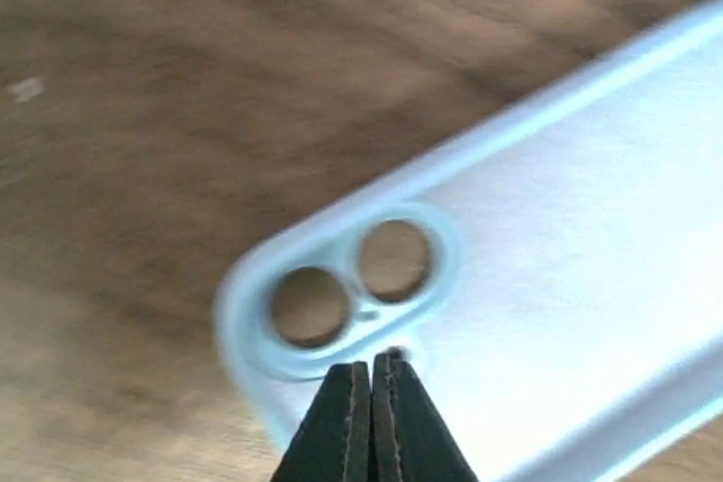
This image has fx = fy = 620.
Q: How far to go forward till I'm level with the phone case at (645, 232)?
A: About 3.9 cm.
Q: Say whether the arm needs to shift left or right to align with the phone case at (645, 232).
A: Right.
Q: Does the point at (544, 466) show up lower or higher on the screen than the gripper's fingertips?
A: Lower.
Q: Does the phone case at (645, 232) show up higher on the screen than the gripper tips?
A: Yes.
